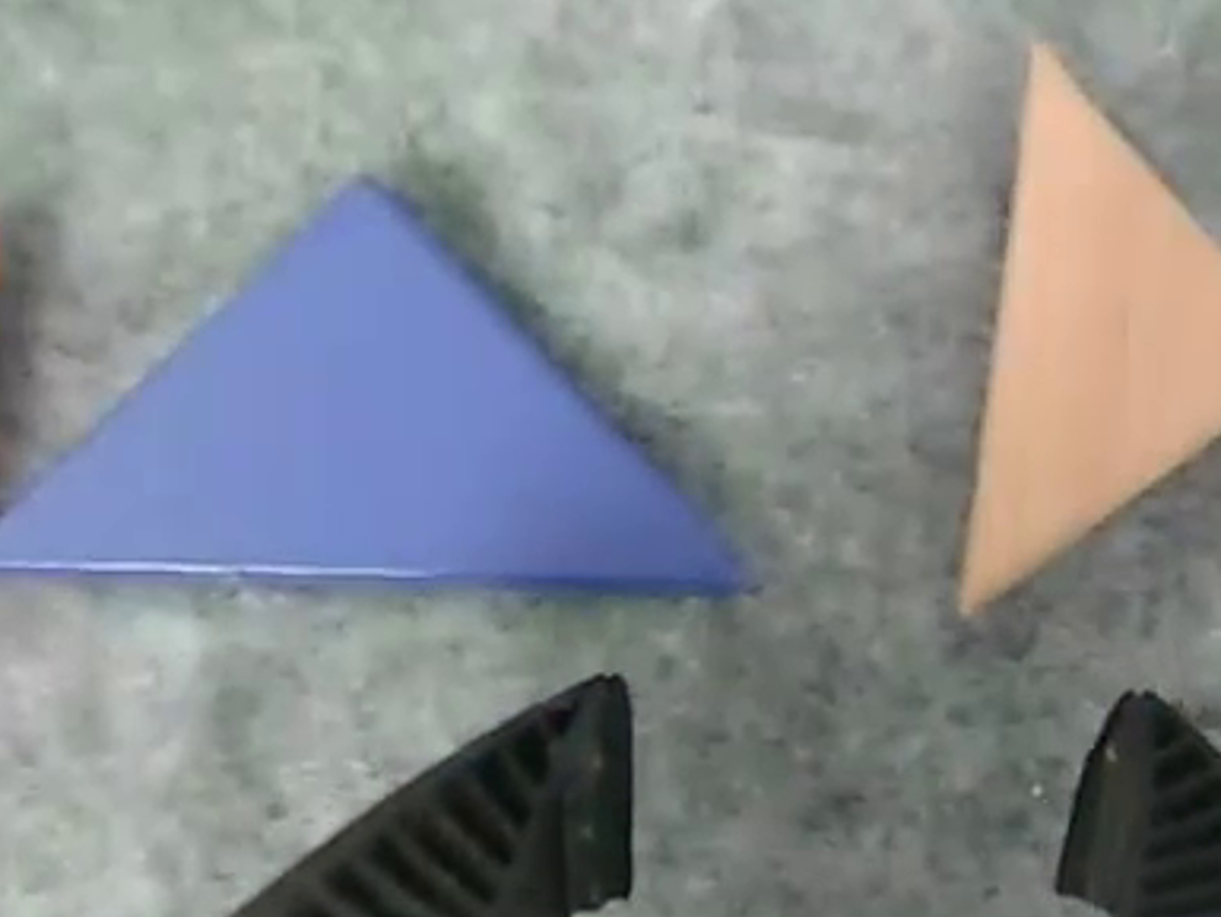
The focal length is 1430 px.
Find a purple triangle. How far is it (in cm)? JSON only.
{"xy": [356, 448], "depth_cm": 11.9}
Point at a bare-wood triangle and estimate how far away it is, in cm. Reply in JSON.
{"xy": [1117, 353], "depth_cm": 11.8}
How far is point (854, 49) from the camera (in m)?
0.124
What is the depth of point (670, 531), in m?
0.120
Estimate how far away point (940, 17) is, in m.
0.124
